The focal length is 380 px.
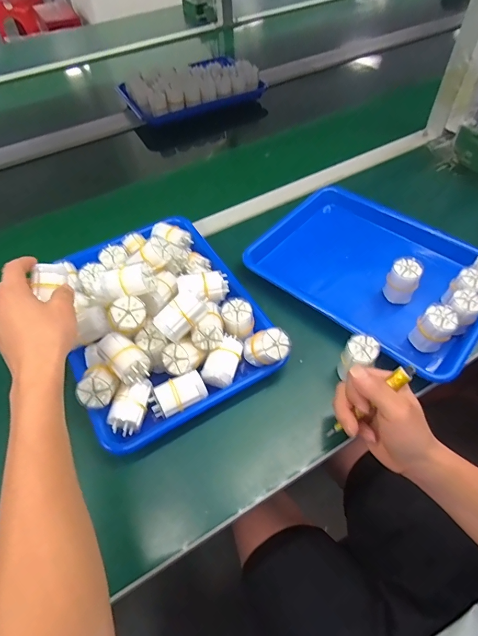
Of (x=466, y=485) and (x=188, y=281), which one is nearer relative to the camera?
(x=466, y=485)

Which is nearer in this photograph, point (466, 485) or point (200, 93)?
point (466, 485)

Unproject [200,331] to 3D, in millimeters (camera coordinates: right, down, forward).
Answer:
(-46, 16, 442)

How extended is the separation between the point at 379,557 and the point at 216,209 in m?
0.885

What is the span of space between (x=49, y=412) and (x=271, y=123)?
140.3 cm

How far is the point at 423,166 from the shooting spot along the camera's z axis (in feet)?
2.565

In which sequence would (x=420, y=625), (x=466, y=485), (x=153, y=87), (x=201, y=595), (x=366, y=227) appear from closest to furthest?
(x=466, y=485) < (x=420, y=625) < (x=366, y=227) < (x=153, y=87) < (x=201, y=595)

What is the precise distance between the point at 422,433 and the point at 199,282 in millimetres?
299

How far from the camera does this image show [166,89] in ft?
2.842

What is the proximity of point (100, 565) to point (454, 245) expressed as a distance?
605mm

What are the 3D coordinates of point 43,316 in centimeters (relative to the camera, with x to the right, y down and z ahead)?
(-18.9, -0.1, 36.6)

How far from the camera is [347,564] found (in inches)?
20.93

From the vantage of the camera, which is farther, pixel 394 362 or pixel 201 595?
pixel 201 595

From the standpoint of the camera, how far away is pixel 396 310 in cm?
54.8

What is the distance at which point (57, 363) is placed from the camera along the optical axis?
351 millimetres

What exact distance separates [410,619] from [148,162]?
3.400 feet

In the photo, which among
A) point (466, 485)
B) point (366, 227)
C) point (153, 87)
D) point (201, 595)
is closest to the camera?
point (466, 485)

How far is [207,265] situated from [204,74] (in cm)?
61.6

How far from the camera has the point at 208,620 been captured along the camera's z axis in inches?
38.76

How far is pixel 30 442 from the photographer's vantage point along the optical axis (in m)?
0.301

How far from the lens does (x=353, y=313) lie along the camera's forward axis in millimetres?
544

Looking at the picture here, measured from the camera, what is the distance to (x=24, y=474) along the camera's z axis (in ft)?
0.938

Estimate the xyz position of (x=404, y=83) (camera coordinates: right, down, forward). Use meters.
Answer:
(0.577, -0.818, 1.316)
